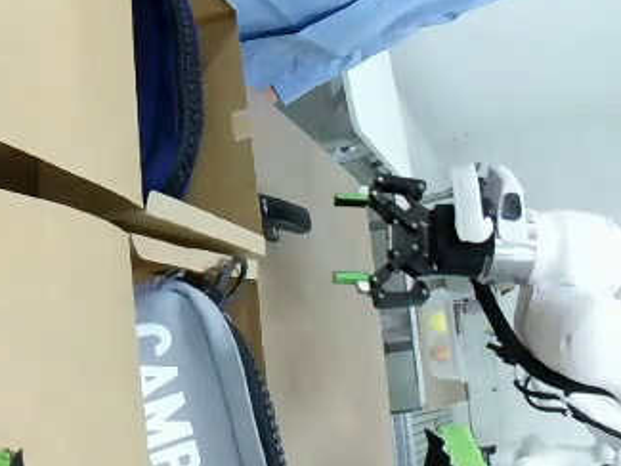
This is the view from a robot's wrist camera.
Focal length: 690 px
Find the distance between the grey pouch at column 195, row 432 and point column 67, row 325. about 0.135 m
how far is it point column 279, row 405 to point column 579, row 125 about 3.028 m
How much is the distance from point column 96, row 384 to point column 583, row 52? about 2.972 m
For this image, is the grey pouch at column 195, row 432 less than 0.3 m away from the camera? no
depth of point column 96, row 384 about 0.305 m
Where along the depth axis is point column 67, row 325, counting from the camera? about 0.291 m
What's the depth of point column 279, row 405 in this frame? about 0.761 m
